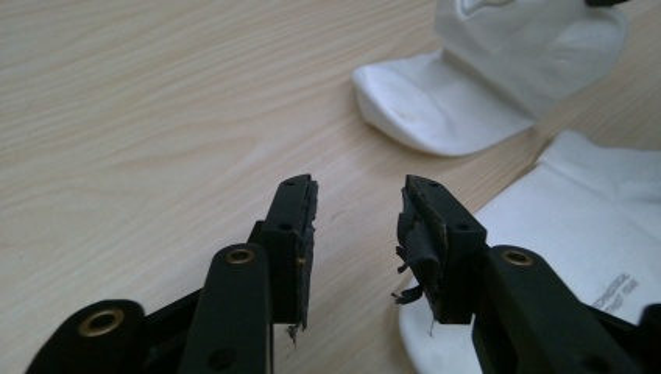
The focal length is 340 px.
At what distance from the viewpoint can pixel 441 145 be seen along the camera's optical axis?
17.8 cm

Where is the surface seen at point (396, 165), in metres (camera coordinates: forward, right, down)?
(0.174, 0.034, -0.011)

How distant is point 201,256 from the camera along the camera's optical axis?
0.14 m

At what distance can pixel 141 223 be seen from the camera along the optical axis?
0.14 metres

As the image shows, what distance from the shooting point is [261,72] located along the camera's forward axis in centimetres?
20.3

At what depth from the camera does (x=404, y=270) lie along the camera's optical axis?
14.2 cm

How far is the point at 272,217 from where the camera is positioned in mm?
82

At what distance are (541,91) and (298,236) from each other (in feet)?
0.56

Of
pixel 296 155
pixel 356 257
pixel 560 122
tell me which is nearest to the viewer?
pixel 356 257

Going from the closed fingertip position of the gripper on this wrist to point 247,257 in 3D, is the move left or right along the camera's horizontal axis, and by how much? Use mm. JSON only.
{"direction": "left", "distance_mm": 28}

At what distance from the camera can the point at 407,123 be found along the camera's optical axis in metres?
0.18

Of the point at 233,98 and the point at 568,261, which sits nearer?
the point at 568,261

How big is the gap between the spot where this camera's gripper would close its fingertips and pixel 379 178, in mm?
59

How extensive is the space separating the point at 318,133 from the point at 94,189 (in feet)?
0.35

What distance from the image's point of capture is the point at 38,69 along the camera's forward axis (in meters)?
0.18

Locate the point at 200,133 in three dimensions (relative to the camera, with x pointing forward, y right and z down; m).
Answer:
(0.172, -0.067, -0.028)

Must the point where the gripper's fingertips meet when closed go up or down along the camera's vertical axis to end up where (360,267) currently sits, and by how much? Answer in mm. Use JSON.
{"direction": "down", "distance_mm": 26}

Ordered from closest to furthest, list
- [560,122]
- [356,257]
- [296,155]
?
[356,257] → [296,155] → [560,122]

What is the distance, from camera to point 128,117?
173 millimetres

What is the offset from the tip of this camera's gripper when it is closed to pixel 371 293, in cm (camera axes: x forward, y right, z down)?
(2.4, 0.7, 3.6)

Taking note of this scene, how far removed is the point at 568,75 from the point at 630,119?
0.09 metres

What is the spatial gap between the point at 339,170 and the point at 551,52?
0.386ft

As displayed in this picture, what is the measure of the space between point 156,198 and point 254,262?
0.332 ft

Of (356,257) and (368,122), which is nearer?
(356,257)

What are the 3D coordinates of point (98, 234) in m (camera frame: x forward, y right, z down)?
(0.138, -0.095, 0.019)

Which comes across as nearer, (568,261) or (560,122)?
(568,261)
